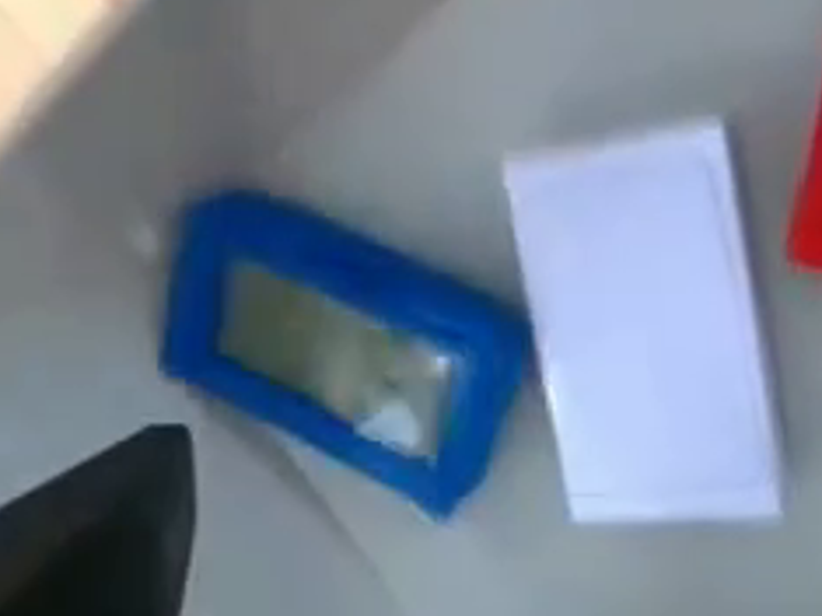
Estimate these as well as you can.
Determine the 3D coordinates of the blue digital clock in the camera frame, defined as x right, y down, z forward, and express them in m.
(-0.017, 0.010, 0.202)
